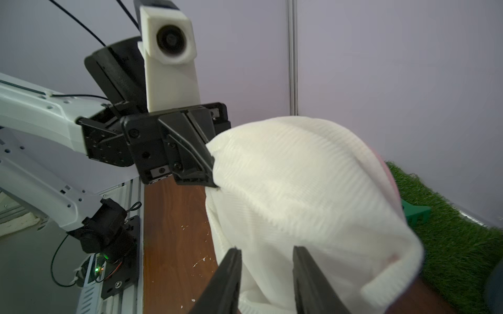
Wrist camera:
Along the approach axis only, how far from the fingertips to the fabric at x=268, y=179?
[A] 3.6 centimetres [B] 2.5 centimetres
Answer: B
Give me the in-plane correction for aiming the gripper at the fabric at x=268, y=179.
[A] 0.4 centimetres right, then 3.1 centimetres down [B] 0.4 centimetres right, then 3.1 centimetres up
Answer: B
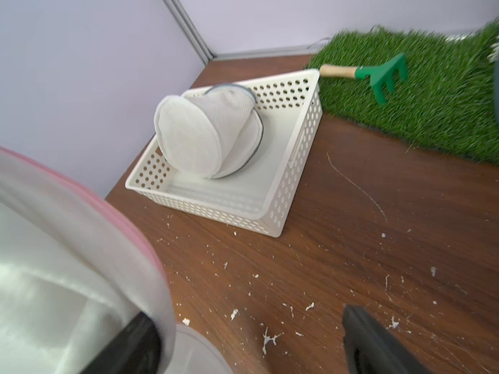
Along the approach axis only, how far from the fingertips to the white perforated basket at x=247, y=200?
[A] 270.2 centimetres [B] 64.0 centimetres [C] 31.2 centimetres [D] 131.5 centimetres
Answer: C
Give me the in-plane correction for aiming the gripper at the fabric at x=7, y=299.
[A] 8.2 centimetres right, then 1.6 centimetres up [B] 8.2 centimetres left, then 1.6 centimetres up
Answer: B
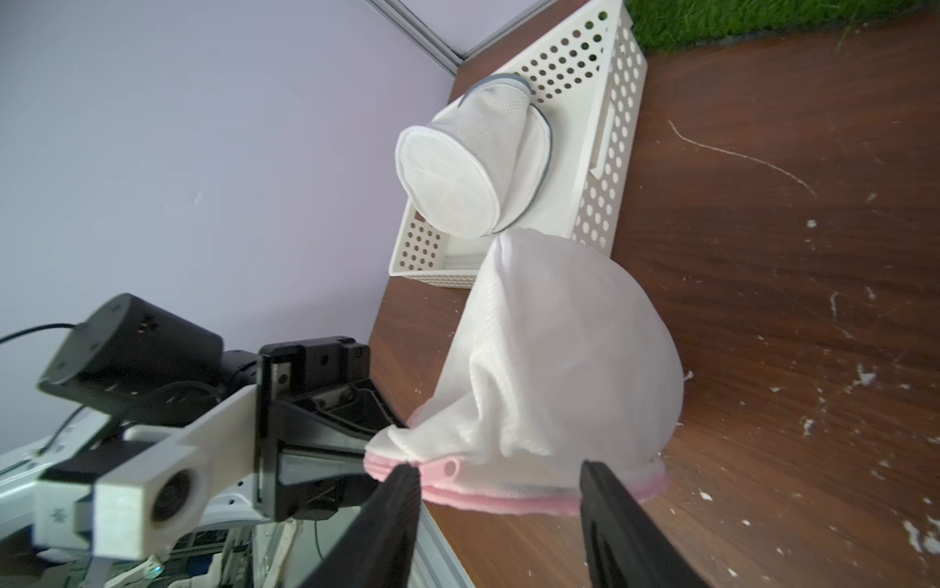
Along the approach axis only, how far from the fingertips to the white perforated basket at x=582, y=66?
[A] 137.9 centimetres [B] 38.0 centimetres [C] 72.4 centimetres [D] 20.0 centimetres
Answer: B
Give me the in-plane correction for aiming the gripper at the white perforated basket.
[A] 10.6 centimetres right, then 13.9 centimetres up [B] 10.6 centimetres left, then 13.9 centimetres up [C] 10.6 centimetres right, then 13.9 centimetres down [D] 10.6 centimetres left, then 13.9 centimetres down
Answer: A
